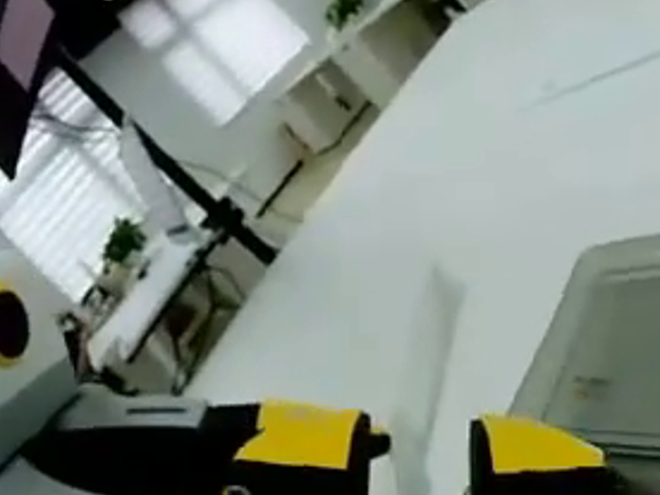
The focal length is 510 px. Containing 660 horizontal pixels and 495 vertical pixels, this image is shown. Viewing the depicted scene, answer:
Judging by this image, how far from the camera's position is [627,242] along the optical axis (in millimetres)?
230

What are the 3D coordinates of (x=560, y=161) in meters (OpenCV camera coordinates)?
(0.192, -0.070, 0.387)

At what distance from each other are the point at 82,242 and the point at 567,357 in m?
4.794

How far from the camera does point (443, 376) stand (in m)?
0.331

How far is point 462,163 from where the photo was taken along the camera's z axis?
0.538 meters

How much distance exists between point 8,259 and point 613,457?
0.230 metres

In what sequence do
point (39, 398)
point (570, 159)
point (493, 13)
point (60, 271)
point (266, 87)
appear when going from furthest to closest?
point (266, 87) > point (60, 271) > point (493, 13) > point (570, 159) > point (39, 398)

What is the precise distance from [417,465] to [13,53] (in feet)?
2.959

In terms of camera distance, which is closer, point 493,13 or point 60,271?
point 493,13

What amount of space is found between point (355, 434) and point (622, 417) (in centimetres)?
14.3

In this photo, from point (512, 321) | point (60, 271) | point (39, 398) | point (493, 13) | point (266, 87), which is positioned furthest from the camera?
point (266, 87)

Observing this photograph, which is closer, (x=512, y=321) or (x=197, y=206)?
(x=512, y=321)

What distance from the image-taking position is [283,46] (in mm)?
5085

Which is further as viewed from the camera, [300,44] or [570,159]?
[300,44]

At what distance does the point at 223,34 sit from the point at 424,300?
5122 mm

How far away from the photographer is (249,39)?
4964mm

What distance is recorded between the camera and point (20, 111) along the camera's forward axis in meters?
0.849

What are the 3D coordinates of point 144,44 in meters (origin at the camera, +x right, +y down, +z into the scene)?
(-1.949, -1.968, 4.602)

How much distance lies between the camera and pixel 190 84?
4746mm

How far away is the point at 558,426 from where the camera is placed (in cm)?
19.9

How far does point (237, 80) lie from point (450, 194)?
4.821 m

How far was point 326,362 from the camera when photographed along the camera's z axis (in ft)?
1.556

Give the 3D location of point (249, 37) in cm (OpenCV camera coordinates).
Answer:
(-90.3, -216.9, 496.4)
